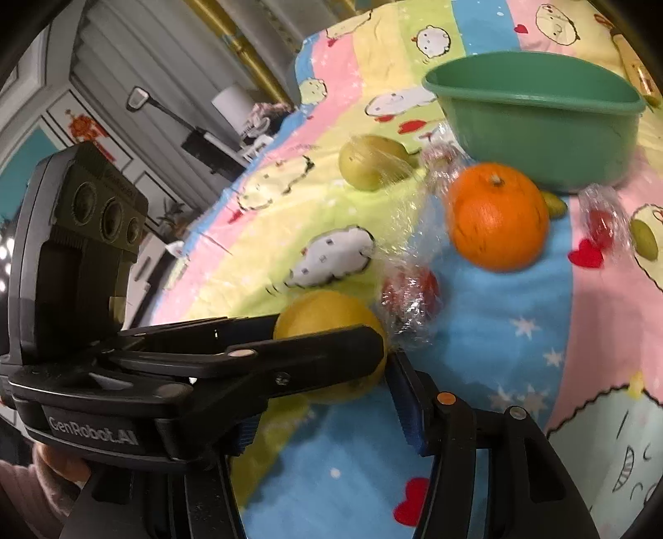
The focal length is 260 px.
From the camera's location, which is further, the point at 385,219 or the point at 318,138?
the point at 318,138

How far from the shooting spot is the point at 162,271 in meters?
1.76

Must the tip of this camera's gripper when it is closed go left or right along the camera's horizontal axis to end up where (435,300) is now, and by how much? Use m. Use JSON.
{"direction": "right", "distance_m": 0.052}

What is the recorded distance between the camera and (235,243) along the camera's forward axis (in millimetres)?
328

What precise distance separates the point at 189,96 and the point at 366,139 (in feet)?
5.09

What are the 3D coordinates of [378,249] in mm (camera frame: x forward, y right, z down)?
(184, 36, -25)

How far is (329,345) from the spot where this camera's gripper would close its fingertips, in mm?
51

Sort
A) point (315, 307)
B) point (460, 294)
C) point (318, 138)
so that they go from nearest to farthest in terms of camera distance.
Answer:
point (315, 307)
point (460, 294)
point (318, 138)

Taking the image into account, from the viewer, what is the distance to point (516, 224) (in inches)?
3.67

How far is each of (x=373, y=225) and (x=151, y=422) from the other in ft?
0.64

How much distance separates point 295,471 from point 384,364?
81 mm

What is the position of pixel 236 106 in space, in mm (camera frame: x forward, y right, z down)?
(900, -422, -800)

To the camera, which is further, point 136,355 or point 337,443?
point 337,443

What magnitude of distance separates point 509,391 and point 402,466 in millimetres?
59

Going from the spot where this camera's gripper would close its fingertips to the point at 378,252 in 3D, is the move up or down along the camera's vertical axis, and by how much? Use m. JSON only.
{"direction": "up", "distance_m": 0.059}

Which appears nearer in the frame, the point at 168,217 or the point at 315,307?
the point at 315,307

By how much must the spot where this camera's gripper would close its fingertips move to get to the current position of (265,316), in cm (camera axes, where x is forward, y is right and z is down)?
(1.0, -3.7, -1.8)

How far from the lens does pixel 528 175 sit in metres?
0.12

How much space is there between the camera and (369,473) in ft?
0.32

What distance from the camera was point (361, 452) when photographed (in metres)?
0.10

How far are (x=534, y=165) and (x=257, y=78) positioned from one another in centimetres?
126.6

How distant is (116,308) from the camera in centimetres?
9.8

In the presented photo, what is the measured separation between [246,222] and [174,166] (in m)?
1.89

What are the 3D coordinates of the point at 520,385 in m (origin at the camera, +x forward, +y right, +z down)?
(0.083, 0.084, 0.045)

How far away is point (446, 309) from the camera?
0.13 metres

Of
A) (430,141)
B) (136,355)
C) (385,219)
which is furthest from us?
(430,141)

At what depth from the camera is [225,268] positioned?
0.988ft
